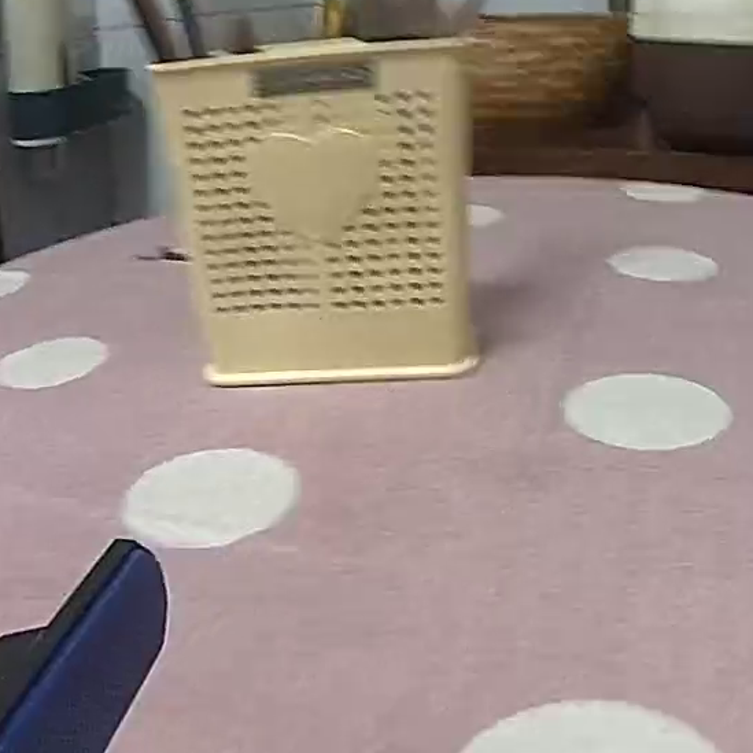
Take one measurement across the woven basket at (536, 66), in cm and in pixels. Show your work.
Actual size: about 12.8 cm
Edge pixels: (547, 17), (547, 124)
Size in pixels = 124 - 17 = 107 px
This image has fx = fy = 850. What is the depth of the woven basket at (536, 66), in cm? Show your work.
Depth = focal length * actual size / size in pixels = 850 * 12.8 / 107 = 101.7 cm
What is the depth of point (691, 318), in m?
0.451
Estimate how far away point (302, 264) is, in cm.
37.3
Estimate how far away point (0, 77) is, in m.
0.890
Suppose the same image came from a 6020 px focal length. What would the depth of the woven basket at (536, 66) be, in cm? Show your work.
Depth = focal length * actual size / size in pixels = 6020 * 12.8 / 107 = 720.1 cm
